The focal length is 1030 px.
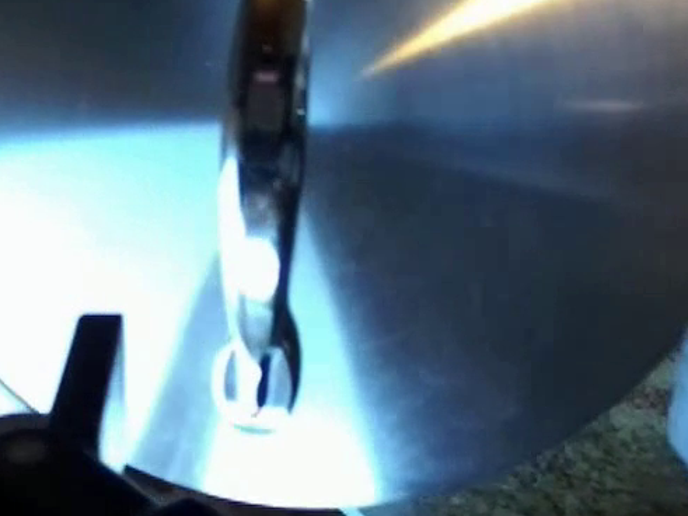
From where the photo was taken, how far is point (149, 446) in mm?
231

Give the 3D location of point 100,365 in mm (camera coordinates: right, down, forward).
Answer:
(-32, 14, 134)

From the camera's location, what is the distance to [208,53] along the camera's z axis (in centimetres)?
20.0

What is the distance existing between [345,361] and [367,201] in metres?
0.036

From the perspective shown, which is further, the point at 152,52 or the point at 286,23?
the point at 152,52

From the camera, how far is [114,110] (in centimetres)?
20.5

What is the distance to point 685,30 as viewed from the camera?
19.4 centimetres

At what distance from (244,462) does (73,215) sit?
0.067 metres

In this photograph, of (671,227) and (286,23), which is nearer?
(286,23)

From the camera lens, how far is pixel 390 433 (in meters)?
0.226

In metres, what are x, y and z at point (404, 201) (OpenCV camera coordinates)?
(0.011, -0.011, 0.207)

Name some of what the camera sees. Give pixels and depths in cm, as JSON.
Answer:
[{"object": "arched chrome handle", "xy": [268, 98], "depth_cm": 16.1}]

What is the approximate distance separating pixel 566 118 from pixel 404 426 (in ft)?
0.240

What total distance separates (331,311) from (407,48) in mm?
56

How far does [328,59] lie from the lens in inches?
7.79

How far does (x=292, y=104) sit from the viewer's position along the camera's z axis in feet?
0.538

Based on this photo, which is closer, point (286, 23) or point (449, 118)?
point (286, 23)

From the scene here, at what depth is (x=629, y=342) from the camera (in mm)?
215
